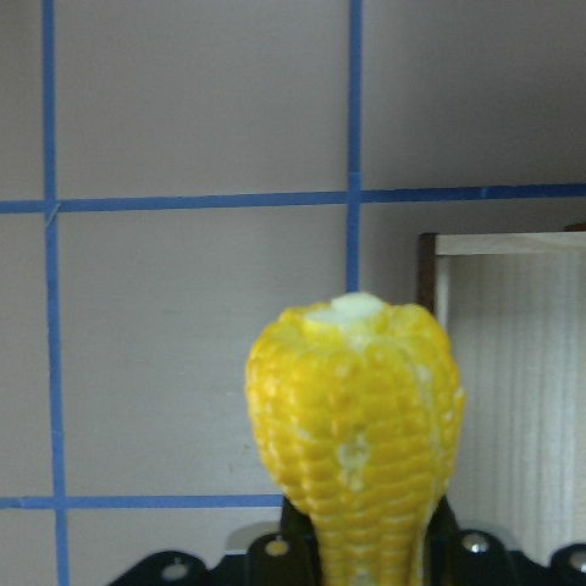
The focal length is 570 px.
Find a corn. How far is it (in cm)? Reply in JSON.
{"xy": [355, 397], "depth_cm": 12.1}
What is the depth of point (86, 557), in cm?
45.9
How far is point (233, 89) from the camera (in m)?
0.427
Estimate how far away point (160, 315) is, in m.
0.442
